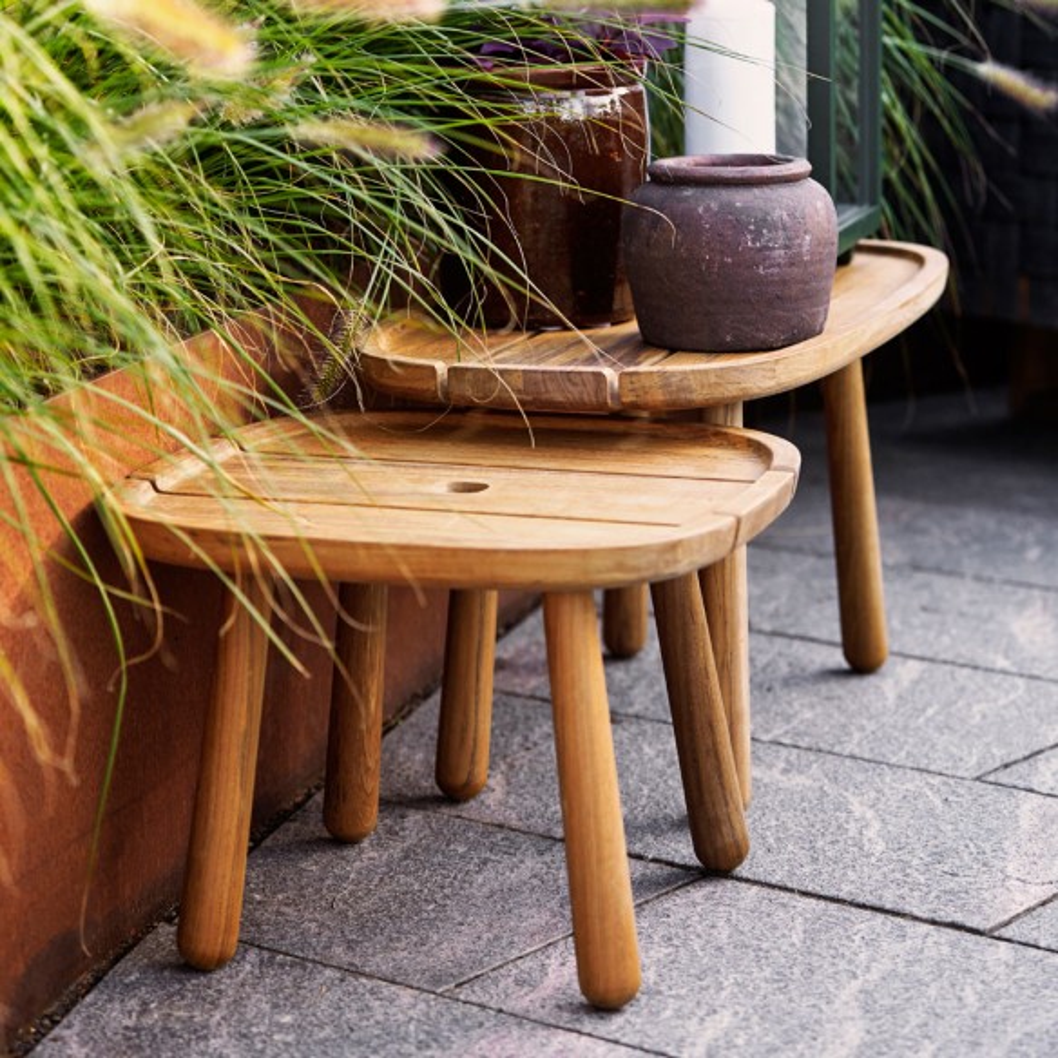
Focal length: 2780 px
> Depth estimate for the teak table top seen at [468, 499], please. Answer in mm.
2150 mm, roughly.
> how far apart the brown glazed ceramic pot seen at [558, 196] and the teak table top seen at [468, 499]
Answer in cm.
Close to 36.3 cm.
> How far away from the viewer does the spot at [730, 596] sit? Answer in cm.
The camera is 241.3 cm from the spot at [730, 596].
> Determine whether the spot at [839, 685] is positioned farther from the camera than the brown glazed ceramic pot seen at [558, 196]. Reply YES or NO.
YES
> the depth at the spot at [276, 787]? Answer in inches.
98.8 in.
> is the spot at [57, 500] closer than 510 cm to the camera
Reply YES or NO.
YES
